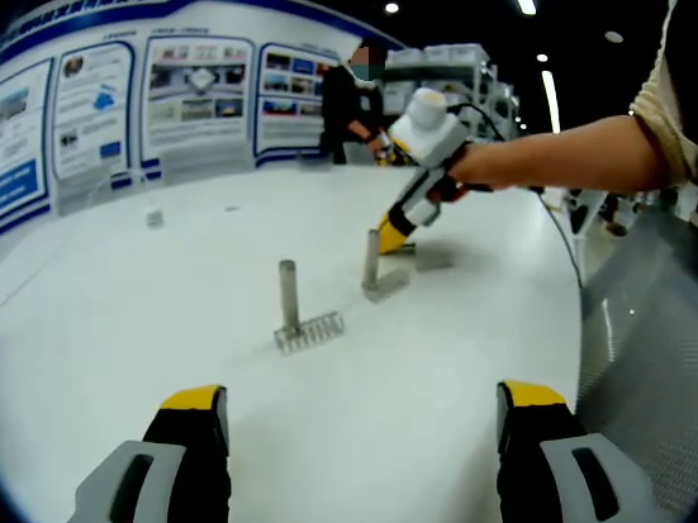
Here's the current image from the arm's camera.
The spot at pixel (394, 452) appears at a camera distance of 11.4 cm.
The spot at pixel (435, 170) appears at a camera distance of 26.7 cm.
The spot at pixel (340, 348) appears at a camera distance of 18.7 cm.
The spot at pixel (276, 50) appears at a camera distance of 181.5 cm.
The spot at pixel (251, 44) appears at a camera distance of 163.8 cm.
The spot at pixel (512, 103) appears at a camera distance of 228.7 cm.
